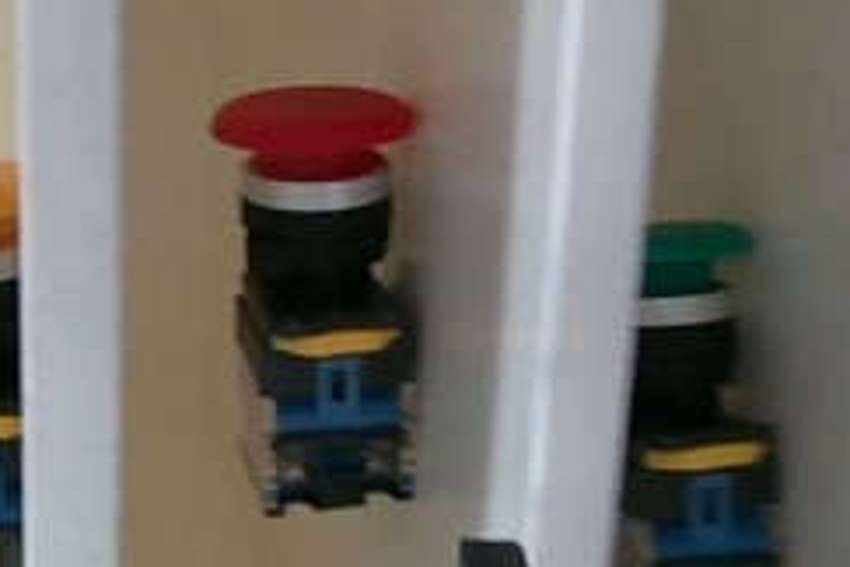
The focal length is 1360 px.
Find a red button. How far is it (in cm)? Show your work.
Pixel: (309, 134)
Edge pixels: (215, 133), (407, 133)
Apparent span = 407 - 215 = 192 px
True span ≈ 3.6 cm
Depth = focal length · true span / apparent span = 1360 · 3.6 / 192 = 25.5 cm
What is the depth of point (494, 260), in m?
0.204
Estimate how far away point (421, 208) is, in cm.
25.3
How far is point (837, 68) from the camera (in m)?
0.237
